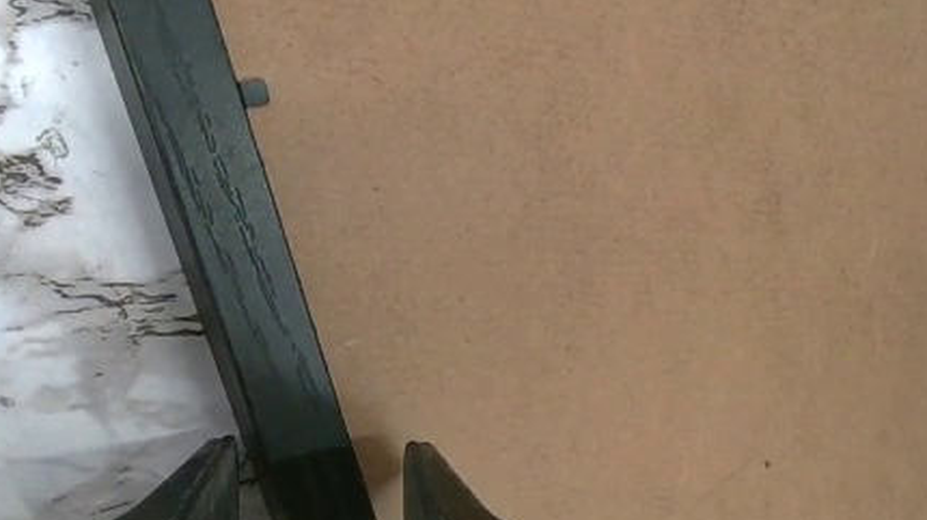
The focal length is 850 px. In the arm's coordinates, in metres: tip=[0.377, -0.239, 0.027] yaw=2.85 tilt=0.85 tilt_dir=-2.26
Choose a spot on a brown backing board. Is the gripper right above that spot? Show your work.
Brown backing board: pixel (649, 126)
Where the gripper would land: (320, 460)
Offset right in the image ≈ 0.071 m
Offset up in the image ≈ 0.062 m
Image right, in the arm's axes = (cos(yaw), sin(yaw)) = (cos(2.85), sin(2.85)) = (-0.958, 0.287)
Image up, in the arm's axes = (-sin(yaw), cos(yaw)) = (-0.287, -0.958)
Move = offset right × image right + offset up × image up = 0.071 × (-0.958, 0.287) + 0.062 × (-0.287, -0.958) = (-0.086, -0.039) m
New position = tip + move = (0.377, -0.239) + (-0.086, -0.039) = (0.291, -0.278) m
Distance to move = √((-0.086)² + (-0.039)²) = 0.094 m
Lined up (within 0.02 m)? 0.094 ≥ 0.02, so no
